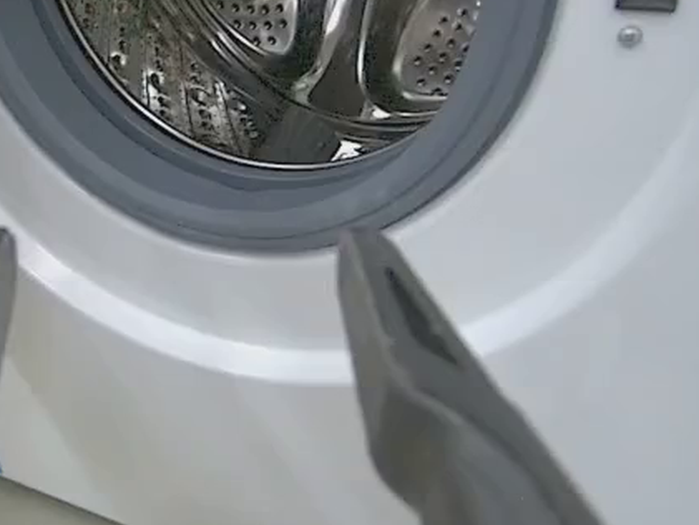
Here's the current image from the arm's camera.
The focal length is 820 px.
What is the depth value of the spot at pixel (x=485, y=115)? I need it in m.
0.40

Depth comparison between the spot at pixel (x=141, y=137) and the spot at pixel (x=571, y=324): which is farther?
spot at pixel (x=141, y=137)

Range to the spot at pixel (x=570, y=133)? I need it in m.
0.39

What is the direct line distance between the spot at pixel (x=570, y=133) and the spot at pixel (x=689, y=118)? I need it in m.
0.05

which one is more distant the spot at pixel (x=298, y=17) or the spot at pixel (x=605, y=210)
spot at pixel (x=298, y=17)

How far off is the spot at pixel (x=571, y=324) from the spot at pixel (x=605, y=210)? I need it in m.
0.06

